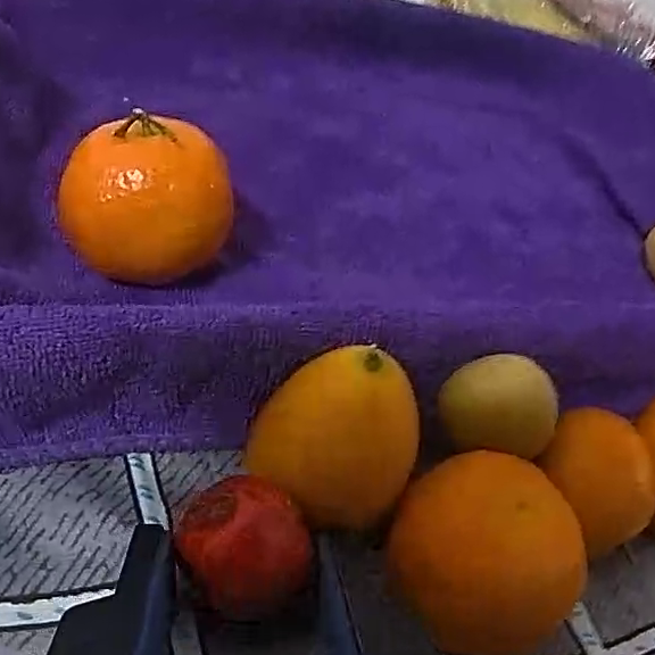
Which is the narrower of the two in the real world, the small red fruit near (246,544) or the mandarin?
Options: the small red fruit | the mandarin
the small red fruit
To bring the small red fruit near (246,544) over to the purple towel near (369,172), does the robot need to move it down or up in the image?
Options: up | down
up
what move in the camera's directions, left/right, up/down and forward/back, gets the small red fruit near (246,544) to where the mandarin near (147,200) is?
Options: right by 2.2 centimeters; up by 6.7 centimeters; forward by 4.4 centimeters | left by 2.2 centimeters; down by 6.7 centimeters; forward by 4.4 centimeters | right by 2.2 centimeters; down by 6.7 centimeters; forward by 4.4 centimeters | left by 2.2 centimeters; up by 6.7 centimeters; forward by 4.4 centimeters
left by 2.2 centimeters; up by 6.7 centimeters; forward by 4.4 centimeters
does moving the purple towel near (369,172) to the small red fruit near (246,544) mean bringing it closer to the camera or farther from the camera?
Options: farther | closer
closer
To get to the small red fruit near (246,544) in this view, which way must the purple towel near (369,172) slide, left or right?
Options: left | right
left
